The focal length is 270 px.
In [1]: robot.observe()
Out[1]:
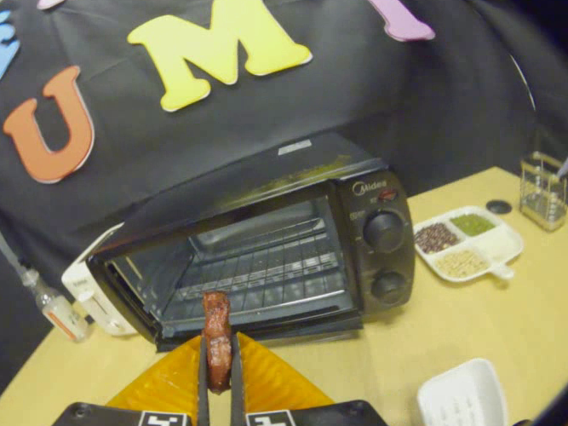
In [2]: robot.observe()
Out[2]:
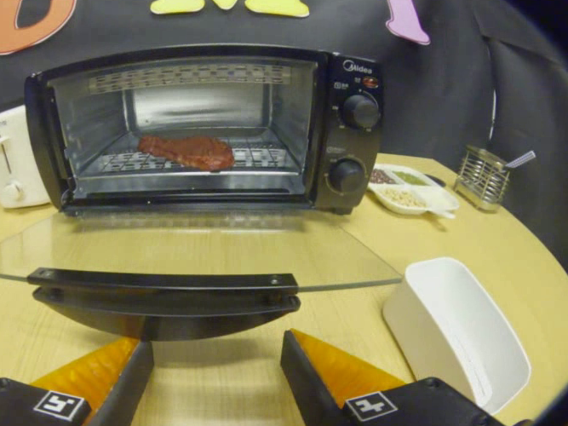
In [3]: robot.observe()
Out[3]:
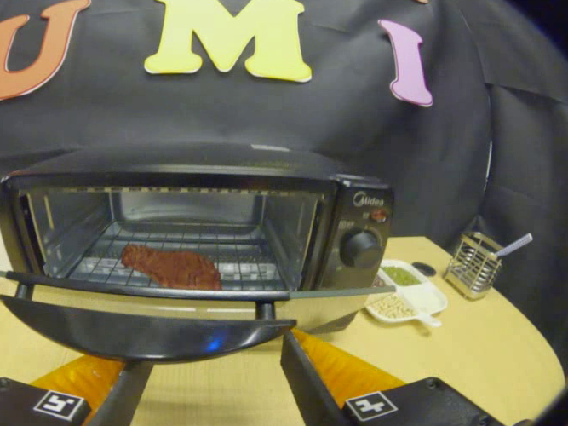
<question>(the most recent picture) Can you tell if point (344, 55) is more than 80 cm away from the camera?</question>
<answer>No</answer>
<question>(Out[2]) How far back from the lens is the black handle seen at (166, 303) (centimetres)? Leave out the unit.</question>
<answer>10.4</answer>
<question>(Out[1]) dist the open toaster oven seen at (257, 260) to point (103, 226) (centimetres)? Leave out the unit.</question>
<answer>44.4</answer>
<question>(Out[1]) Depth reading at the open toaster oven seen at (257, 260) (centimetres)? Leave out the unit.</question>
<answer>40.4</answer>
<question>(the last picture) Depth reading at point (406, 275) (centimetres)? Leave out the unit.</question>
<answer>40.4</answer>
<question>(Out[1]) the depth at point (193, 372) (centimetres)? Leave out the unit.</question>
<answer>9.0</answer>
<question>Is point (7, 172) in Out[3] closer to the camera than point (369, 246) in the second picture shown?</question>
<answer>No</answer>
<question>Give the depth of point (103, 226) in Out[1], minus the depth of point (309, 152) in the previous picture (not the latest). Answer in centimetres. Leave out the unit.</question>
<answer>31.5</answer>
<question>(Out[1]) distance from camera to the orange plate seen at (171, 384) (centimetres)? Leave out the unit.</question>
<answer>7.8</answer>
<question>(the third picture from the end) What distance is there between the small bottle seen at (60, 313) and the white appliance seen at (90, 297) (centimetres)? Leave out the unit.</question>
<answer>13.3</answer>
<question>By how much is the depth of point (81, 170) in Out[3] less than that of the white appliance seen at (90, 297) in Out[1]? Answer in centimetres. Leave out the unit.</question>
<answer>16.6</answer>
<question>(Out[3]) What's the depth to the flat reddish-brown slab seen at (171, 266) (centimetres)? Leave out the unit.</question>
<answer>25.4</answer>
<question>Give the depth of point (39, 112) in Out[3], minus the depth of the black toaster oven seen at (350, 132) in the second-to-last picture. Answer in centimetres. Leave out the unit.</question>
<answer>10.3</answer>
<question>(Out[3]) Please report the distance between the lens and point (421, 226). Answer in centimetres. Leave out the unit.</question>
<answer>76.0</answer>
